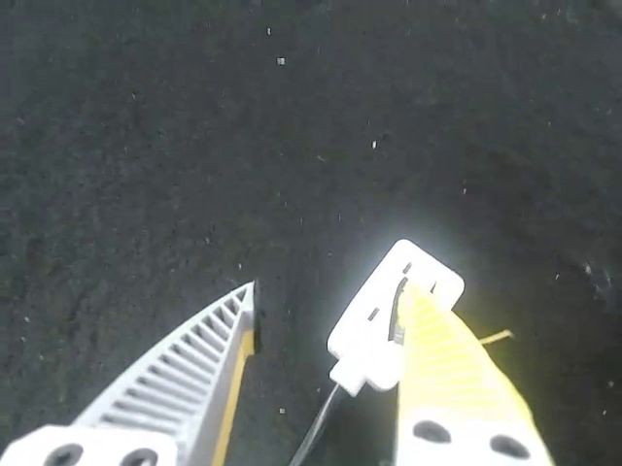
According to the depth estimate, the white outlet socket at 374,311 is 165 millimeters from the camera.
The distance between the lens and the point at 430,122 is 220 millimeters.
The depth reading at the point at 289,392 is 168 millimeters.
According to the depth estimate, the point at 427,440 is 75 millimeters from the camera.
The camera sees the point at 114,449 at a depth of 69 millimeters.
